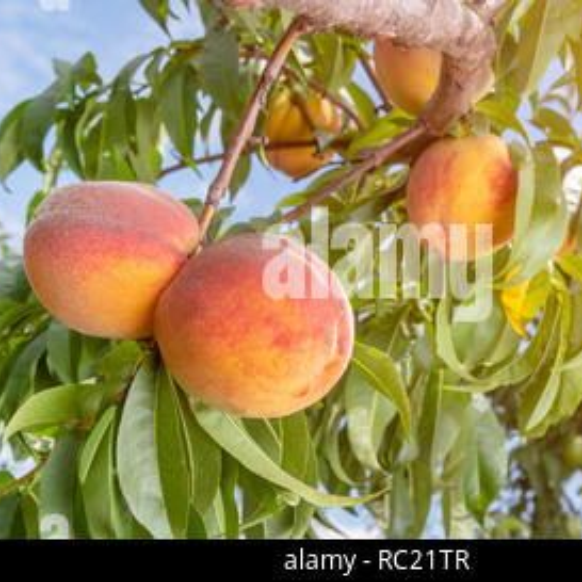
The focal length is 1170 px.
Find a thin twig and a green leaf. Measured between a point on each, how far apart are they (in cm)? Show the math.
Thin twig: at (248, 124), depth ≈ 46.2 cm
Green leaf: at (263, 461), depth ≈ 43.3 cm
Offset in the image plane ≈ 12.9 cm
Depth offset = 46.2 - 43.3 = 2.9 cm
Distance = √(offset in the image plane² + depth offset²) = √(12.9² + 2.9²) = 13.2 cm
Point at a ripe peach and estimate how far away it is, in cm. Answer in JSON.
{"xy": [256, 327], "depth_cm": 42.8}
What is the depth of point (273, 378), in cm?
42.9
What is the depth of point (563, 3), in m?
0.52
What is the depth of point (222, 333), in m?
0.42
